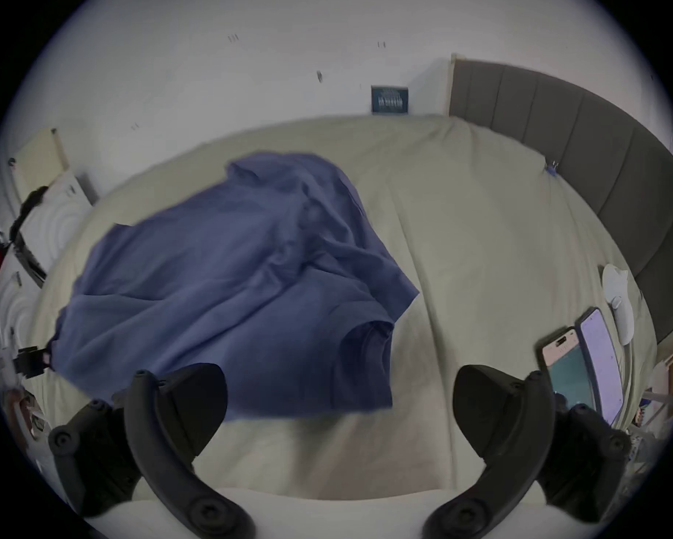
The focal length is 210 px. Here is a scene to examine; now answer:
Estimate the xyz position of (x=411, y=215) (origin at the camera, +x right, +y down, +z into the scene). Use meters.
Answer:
(0.083, -0.060, 0.216)

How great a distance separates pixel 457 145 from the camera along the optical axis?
13.81 inches

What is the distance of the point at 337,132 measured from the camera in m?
0.448

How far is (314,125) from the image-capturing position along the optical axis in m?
0.528

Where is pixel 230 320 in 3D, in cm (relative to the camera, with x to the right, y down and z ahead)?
(-10.4, 4.9, 18.3)

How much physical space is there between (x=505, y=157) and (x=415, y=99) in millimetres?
694

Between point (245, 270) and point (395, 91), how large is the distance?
1011 millimetres

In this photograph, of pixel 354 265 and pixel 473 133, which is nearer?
pixel 354 265

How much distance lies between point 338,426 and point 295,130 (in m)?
0.655

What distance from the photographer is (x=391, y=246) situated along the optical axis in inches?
7.51

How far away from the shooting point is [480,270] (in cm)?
16.7

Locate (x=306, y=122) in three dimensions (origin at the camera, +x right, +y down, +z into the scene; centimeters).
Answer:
(-10.4, -49.5, 58.2)

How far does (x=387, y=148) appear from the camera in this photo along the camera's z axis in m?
0.344

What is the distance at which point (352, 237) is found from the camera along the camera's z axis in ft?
0.773

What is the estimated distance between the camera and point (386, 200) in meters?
0.236

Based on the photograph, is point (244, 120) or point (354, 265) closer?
point (354, 265)

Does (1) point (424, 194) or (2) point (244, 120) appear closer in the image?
(1) point (424, 194)

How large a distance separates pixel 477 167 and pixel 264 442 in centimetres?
45.9

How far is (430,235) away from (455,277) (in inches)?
2.06

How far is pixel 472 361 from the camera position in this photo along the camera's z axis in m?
0.121

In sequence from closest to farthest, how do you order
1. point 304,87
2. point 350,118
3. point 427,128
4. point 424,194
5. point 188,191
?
1. point 424,194
2. point 188,191
3. point 427,128
4. point 350,118
5. point 304,87

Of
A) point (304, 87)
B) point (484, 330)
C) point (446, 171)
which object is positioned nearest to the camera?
point (484, 330)

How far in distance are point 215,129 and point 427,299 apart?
1067mm
